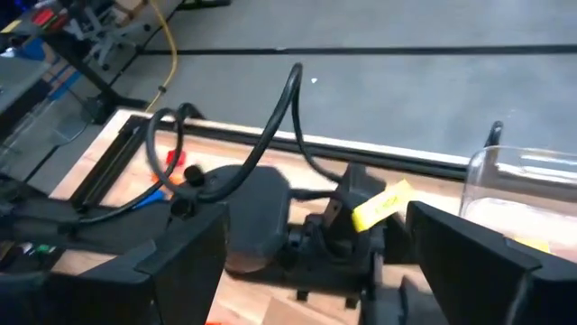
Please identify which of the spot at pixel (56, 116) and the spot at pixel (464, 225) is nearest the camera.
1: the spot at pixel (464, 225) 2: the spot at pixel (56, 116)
1: the spot at pixel (464, 225)
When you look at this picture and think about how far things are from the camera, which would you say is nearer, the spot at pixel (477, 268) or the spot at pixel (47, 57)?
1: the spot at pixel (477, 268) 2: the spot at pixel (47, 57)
1: the spot at pixel (477, 268)
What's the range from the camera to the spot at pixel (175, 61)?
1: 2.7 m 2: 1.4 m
1: 2.7 m
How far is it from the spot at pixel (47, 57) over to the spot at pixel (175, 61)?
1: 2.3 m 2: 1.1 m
2: 1.1 m
